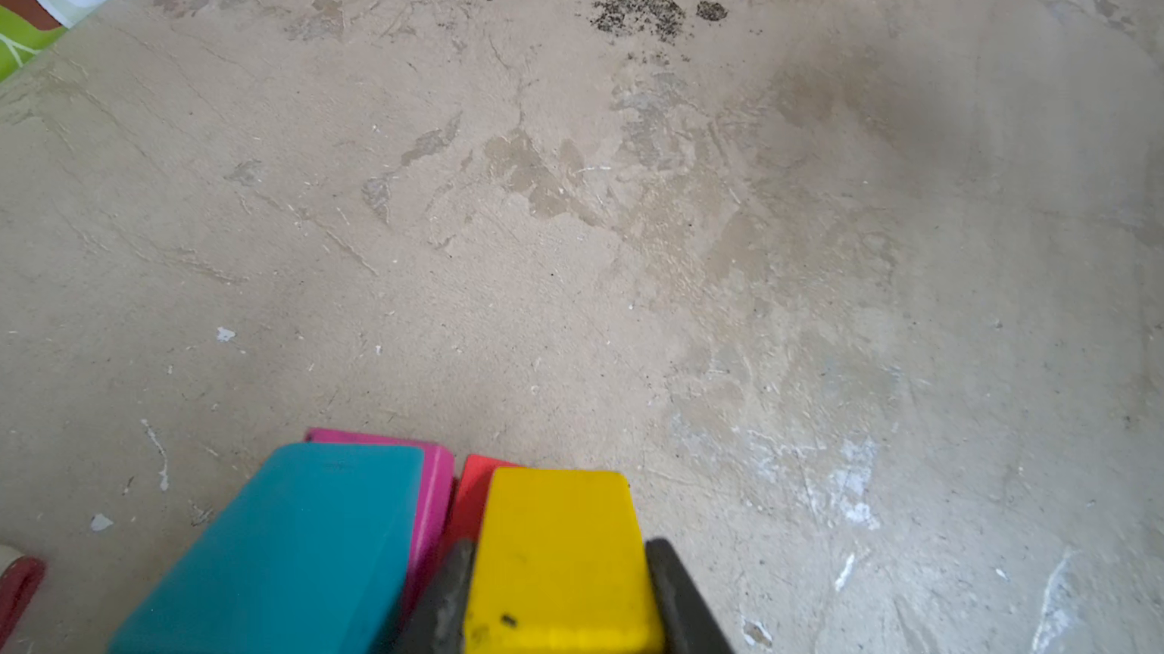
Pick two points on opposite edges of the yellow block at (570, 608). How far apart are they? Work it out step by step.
Physical span ~ 2.8 cm
Endpoints: (468, 604), (656, 613)
Apparent span = sqrt((656 - 468)**2 + (613 - 604)**2) = 188 px
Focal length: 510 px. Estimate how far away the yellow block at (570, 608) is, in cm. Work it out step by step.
Depth = focal length * physical span / apparent span = 510 * 2.8 / 188 = 7.6 cm
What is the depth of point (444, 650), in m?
0.07
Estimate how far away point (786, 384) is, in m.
0.20
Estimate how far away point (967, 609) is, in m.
0.16
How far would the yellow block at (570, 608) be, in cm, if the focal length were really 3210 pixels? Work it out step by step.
Depth = focal length * physical span / apparent span = 3210 * 2.8 / 188 = 47.8 cm
